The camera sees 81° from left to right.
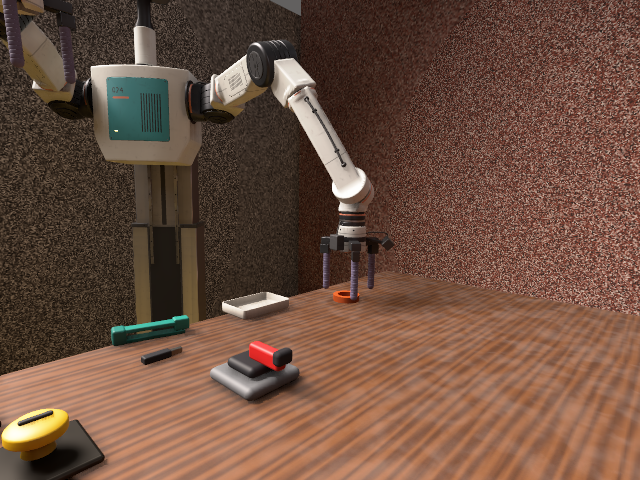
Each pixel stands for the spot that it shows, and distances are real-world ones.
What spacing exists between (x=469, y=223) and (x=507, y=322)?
1472 mm

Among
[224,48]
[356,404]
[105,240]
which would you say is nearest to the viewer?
[356,404]

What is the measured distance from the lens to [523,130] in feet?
6.361

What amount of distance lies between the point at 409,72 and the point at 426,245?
1.090m

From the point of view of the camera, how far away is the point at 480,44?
2.043 meters

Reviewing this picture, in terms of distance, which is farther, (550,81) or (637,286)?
(550,81)

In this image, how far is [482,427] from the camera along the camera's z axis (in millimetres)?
435

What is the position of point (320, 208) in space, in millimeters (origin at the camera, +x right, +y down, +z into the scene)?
(4, -248, 2929)

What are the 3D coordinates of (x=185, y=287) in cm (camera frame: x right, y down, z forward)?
(-52.9, 18.7, 146.6)

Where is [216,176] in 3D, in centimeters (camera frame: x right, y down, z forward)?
(-70.8, -43.4, 254.9)

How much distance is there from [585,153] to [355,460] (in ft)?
6.439

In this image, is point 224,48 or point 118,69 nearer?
point 118,69

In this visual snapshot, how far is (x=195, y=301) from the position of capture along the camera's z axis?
1.475 m

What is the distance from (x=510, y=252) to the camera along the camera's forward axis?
203.0cm

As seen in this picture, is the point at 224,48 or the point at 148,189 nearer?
the point at 148,189

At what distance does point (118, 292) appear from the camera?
2.149 meters

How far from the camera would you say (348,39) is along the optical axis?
2.620 meters

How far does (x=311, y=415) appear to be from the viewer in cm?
45.3

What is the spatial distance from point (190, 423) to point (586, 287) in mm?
2001

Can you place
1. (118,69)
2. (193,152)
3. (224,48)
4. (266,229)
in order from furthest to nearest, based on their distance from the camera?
(266,229), (224,48), (193,152), (118,69)

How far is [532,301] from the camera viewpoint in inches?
37.66

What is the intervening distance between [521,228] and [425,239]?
21.81 inches

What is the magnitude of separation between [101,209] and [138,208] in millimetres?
800
